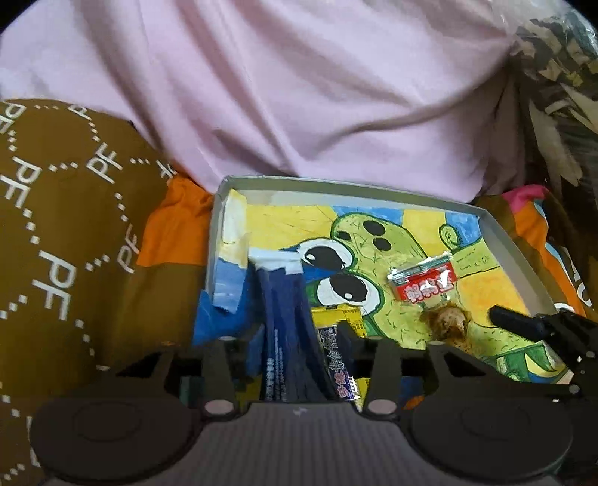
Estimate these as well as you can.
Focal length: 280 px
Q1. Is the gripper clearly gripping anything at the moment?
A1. No, it doesn't appear to be clearly gripping anything.

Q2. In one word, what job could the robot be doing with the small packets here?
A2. Sorting

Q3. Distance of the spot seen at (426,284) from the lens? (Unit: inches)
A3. around 8.9 inches

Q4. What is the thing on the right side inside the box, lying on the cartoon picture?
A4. It is a small clear packet with a red label and something brown inside.

